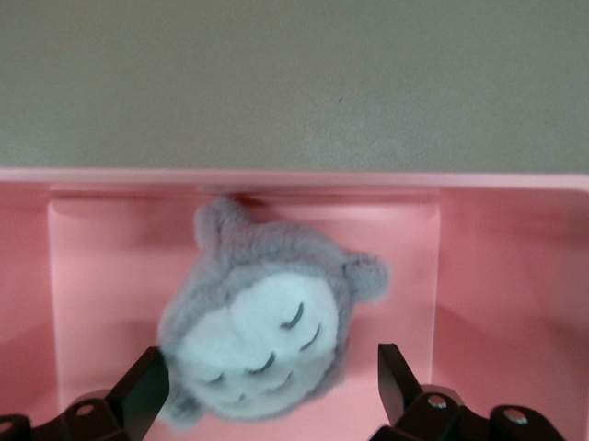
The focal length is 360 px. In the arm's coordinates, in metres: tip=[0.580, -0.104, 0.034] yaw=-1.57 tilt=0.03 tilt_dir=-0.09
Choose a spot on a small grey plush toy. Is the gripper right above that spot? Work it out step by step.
Small grey plush toy: pixel (254, 325)
Going straight down, the gripper lands at: (273, 351)
Offset right in the image ≈ -0.004 m
Offset up in the image ≈ 0.025 m
Image right, in the arm's axes = (cos(yaw), sin(yaw)) = (cos(-1.57), sin(-1.57)) = (0.001, -1.000)
Image up, in the arm's axes = (-sin(yaw), cos(yaw)) = (1.000, 0.001)
Move = offset right × image right + offset up × image up = -0.004 × (0.001, -1.000) + 0.025 × (1.000, 0.001) = (0.025, 0.004) m
Target = tip + move = (0.580, -0.104) + (0.025, 0.004) = (0.605, -0.100) m
Length of the move = √(0.025² + 0.004²) = 0.025 m
Lined up (within 0.02 m)? 0.025 ≥ 0.02, so no
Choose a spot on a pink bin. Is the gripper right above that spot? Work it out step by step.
Pink bin: pixel (485, 310)
Going straight down, the gripper lands at: (273, 351)
Offset right in the image ≈ 0.098 m
Offset up in the image ≈ 0.017 m
Image right, in the arm's axes = (cos(yaw), sin(yaw)) = (cos(-1.57), sin(-1.57)) = (0.001, -1.000)
Image up, in the arm's axes = (-sin(yaw), cos(yaw)) = (1.000, 0.001)
Move = offset right × image right + offset up × image up = 0.098 × (0.001, -1.000) + 0.017 × (1.000, 0.001) = (0.017, -0.098) m
Target = tip + move = (0.580, -0.104) + (0.017, -0.098) = (0.597, -0.202) m
Length of the move = √(0.017² + (-0.098)²) = 0.099 m
Lined up (within 0.02 m)? 0.099 ≥ 0.02, so no
